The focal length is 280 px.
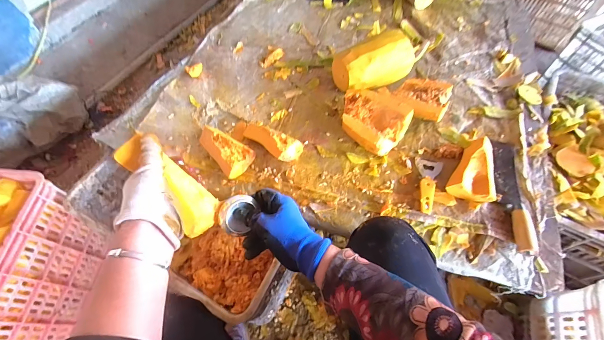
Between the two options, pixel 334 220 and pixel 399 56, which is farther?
pixel 399 56

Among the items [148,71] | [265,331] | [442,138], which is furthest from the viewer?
[148,71]

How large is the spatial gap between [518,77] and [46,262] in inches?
49.48

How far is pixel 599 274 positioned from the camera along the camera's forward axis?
24.86 inches

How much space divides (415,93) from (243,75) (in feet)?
1.56

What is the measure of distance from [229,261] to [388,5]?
97.0 centimetres

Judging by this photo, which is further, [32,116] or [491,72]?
[32,116]

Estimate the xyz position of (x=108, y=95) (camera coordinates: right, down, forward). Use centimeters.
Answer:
(-86.2, -33.0, 123.9)

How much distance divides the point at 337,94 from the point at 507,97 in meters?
0.44

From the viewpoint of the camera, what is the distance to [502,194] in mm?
570

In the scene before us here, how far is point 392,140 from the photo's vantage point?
647 mm

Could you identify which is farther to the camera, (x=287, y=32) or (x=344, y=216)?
(x=287, y=32)

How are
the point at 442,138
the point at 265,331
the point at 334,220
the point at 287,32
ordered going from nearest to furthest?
1. the point at 334,220
2. the point at 442,138
3. the point at 265,331
4. the point at 287,32

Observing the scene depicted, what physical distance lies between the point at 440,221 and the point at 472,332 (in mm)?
319

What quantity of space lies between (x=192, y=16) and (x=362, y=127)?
1.38m

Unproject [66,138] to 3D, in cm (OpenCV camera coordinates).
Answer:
(-91.6, -12.4, 108.5)

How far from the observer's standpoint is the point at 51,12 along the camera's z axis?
4.323 ft

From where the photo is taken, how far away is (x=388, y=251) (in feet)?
1.29

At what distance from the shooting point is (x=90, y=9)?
4.738ft

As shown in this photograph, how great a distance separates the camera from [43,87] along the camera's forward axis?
3.285 ft

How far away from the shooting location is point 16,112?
37.46 inches

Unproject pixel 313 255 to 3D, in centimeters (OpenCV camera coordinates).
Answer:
(1.5, 10.8, 35.2)

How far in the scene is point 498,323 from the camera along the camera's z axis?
0.71 meters
